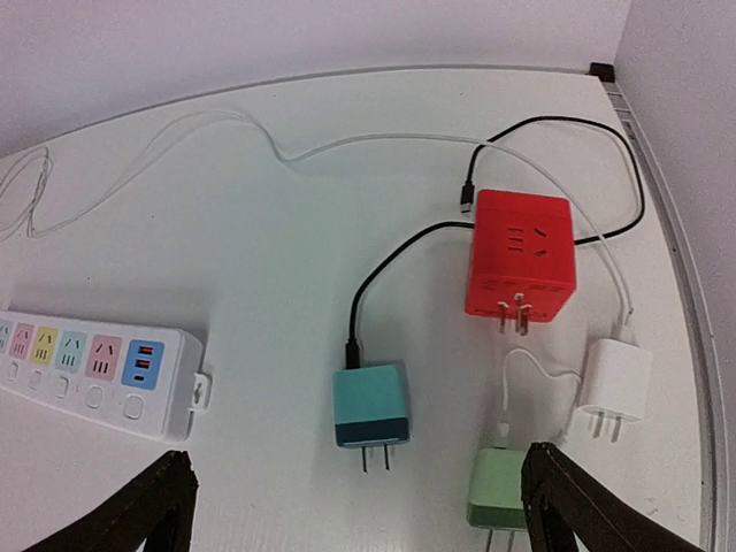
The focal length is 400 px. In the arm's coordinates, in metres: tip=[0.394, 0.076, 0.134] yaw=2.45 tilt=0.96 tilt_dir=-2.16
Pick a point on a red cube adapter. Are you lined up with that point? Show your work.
Red cube adapter: at (522, 263)
Spot straight below the gripper: (395, 473)
Gap right in the picture: about 0.079 m
Gap up in the picture: about 0.101 m
Picture right, in the arm's axes = (cos(yaw), sin(yaw)) = (cos(2.45), sin(2.45)) = (-0.770, 0.638)
Picture up, in the arm's axes = (-sin(yaw), cos(yaw)) = (-0.638, -0.770)
Move = gap right * picture right + gap up * picture up = 0.079 * (-0.770, 0.638) + 0.101 * (-0.638, -0.770) = (-0.125, -0.027) m
Goal = tip + move = (0.394, 0.076) + (-0.125, -0.027) = (0.269, 0.049) m
Distance to move = sqrt((-0.125)^2 + (-0.027)^2) = 0.128 m
Lined up (within 0.02 m)? 0.128 >= 0.02, so no
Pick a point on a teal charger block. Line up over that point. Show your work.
Teal charger block: at (369, 396)
Spot straight below the gripper: (395, 473)
Gap right in the picture: about -0.011 m
Gap up in the picture: about 0.044 m
Picture right, in the arm's axes = (cos(yaw), sin(yaw)) = (cos(2.45), sin(2.45)) = (-0.770, 0.638)
Picture up, in the arm's axes = (-sin(yaw), cos(yaw)) = (-0.638, -0.770)
Move = gap right * picture right + gap up * picture up = -0.011 * (-0.770, 0.638) + 0.044 * (-0.638, -0.770) = (-0.020, -0.041) m
Goal = tip + move = (0.394, 0.076) + (-0.020, -0.041) = (0.374, 0.035) m
Distance to move = sqrt((-0.020)^2 + (-0.041)^2) = 0.046 m
Already lined up (within 0.02 m)? 0.046 >= 0.02, so no
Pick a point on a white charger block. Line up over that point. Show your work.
White charger block: at (121, 376)
Spot straight below the gripper: (395, 473)
Gap right in the picture: about -0.186 m
Gap up in the picture: about 0.057 m
Picture right, in the arm's axes = (cos(yaw), sin(yaw)) = (cos(2.45), sin(2.45)) = (-0.770, 0.638)
Picture up, in the arm's axes = (-sin(yaw), cos(yaw)) = (-0.638, -0.770)
Move = gap right * picture right + gap up * picture up = -0.186 * (-0.770, 0.638) + 0.057 * (-0.638, -0.770) = (0.107, -0.163) m
Goal = tip + move = (0.394, 0.076) + (0.107, -0.163) = (0.501, -0.087) m
Distance to move = sqrt(0.107^2 + (-0.163)^2) = 0.195 m
Already lined up (within 0.02 m)? 0.195 >= 0.02, so no
